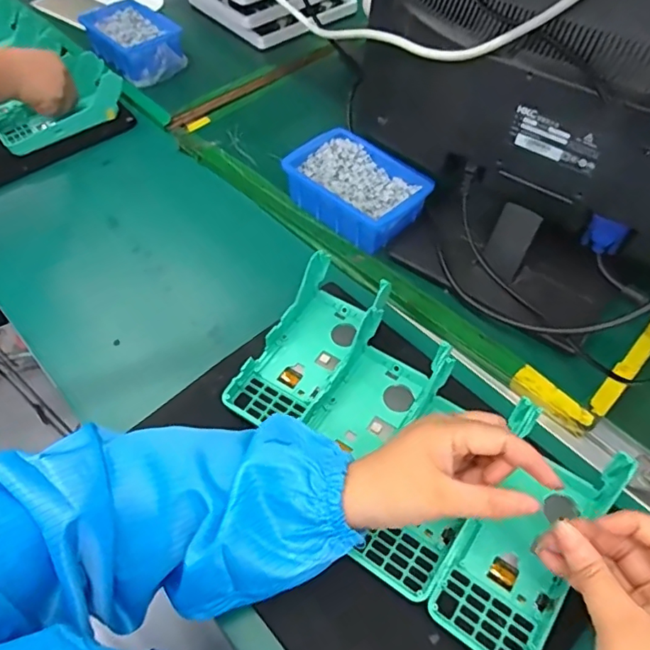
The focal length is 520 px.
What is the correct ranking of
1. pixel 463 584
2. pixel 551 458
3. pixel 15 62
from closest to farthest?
1. pixel 463 584
2. pixel 551 458
3. pixel 15 62

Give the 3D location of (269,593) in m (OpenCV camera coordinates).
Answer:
(-0.038, 0.184, 0.356)

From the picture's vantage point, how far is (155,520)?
13.88 inches

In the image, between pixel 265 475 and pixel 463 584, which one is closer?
pixel 265 475

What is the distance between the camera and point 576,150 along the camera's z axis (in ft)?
1.395

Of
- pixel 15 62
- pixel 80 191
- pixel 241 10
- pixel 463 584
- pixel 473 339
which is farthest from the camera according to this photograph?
pixel 241 10

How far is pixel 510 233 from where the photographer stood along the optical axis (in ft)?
1.644

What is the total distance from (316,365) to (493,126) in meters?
0.265

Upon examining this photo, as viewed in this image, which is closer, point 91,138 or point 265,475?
point 265,475

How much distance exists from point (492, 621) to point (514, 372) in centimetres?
20.6

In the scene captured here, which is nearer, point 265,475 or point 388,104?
point 265,475

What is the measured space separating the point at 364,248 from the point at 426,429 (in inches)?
10.15

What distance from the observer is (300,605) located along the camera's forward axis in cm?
36.9

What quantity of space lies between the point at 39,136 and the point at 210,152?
232 mm

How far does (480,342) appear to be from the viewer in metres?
0.487

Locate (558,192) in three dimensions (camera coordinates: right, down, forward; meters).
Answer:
(0.204, -0.116, 0.454)

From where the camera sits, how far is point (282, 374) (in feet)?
1.564

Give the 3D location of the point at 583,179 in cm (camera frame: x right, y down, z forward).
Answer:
(21.6, -12.1, 43.4)

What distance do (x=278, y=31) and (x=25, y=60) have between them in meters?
0.373

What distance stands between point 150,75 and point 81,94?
0.099 m

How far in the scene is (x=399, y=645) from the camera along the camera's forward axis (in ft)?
1.169

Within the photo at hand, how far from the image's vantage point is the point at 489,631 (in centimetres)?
35.8

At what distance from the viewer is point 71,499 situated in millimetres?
330
